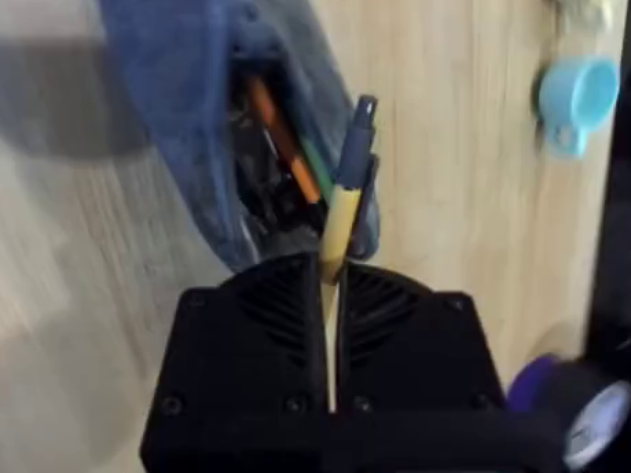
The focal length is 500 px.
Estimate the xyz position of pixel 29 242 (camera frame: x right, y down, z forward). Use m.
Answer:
(-0.143, 0.003, 0.255)

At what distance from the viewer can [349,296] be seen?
16.1 centimetres

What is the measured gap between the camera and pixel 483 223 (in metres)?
0.42

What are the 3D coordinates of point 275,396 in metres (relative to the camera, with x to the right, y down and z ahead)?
(-0.009, 0.038, 0.120)

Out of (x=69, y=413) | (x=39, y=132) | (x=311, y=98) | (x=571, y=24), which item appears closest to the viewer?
(x=311, y=98)

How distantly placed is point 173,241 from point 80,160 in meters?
0.07

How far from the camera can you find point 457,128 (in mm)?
371

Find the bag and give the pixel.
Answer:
(189, 113)

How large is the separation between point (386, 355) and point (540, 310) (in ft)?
1.42

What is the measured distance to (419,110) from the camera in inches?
13.74

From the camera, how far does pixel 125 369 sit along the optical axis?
0.993ft

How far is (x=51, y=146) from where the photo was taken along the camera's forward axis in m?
0.25

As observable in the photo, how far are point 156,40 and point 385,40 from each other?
16.1 cm

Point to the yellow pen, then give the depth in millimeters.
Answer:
(344,208), 172 millimeters

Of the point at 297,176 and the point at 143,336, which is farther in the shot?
the point at 143,336

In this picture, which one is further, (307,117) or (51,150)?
(51,150)

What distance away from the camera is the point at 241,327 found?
14.4 cm

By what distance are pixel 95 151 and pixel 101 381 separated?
0.443 ft

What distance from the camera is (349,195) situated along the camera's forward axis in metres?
0.17
